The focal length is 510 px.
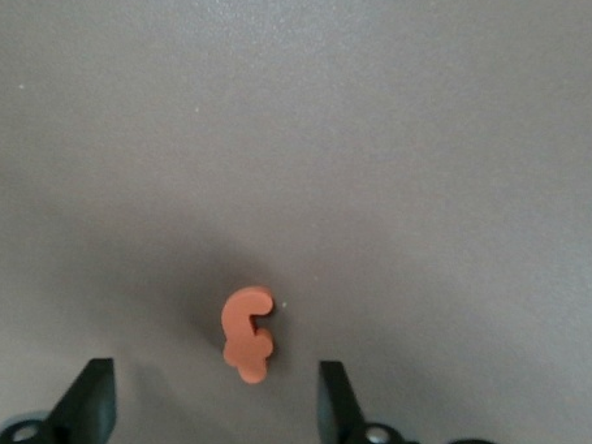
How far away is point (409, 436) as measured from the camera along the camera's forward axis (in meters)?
0.18

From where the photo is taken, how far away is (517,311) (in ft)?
0.58

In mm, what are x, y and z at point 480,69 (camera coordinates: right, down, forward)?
(59, -49, 164)

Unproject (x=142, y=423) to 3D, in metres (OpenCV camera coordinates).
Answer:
(-0.055, 0.072, 0.178)

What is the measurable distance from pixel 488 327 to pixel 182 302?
104 mm

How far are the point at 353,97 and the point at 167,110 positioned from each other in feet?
0.20

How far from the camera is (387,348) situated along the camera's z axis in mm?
177

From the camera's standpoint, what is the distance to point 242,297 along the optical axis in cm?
16.6

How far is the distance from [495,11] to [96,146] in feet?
0.45

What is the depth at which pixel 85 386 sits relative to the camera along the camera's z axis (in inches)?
5.27

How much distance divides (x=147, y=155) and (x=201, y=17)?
1.91 inches

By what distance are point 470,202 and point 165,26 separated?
11.6 centimetres

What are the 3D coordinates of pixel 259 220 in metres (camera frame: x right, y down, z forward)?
(-0.012, -0.001, 0.169)

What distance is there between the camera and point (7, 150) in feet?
0.54

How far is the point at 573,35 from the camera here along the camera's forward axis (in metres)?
0.16

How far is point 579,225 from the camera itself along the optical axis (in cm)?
17.3

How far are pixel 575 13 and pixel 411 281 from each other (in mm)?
100

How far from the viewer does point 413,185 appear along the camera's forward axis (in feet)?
0.56
